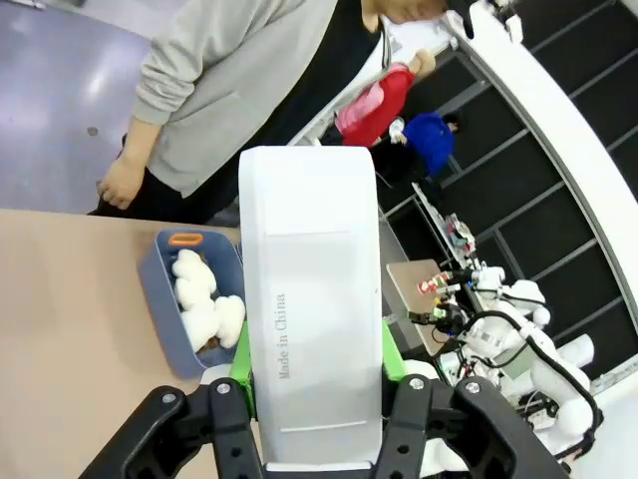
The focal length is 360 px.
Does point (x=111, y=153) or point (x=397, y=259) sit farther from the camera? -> The more distant is point (x=397, y=259).
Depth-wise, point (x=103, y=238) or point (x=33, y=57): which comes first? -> Going with point (x=103, y=238).
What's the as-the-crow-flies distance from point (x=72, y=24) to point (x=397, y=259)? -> 14.5 feet or so.
